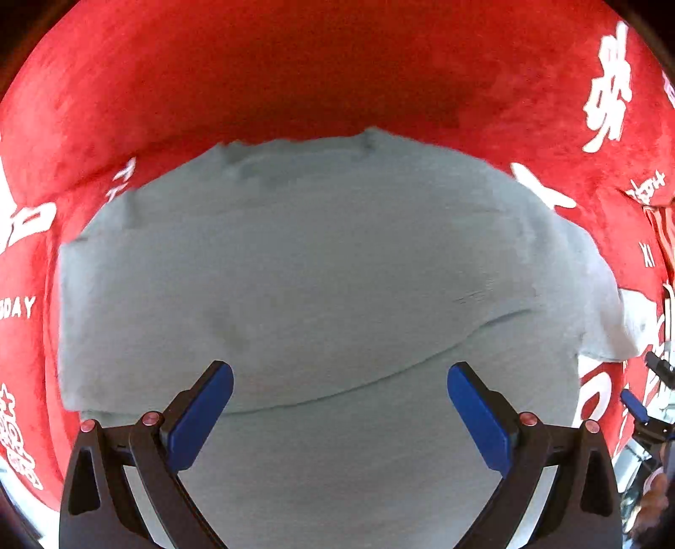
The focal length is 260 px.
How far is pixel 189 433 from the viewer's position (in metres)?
0.068
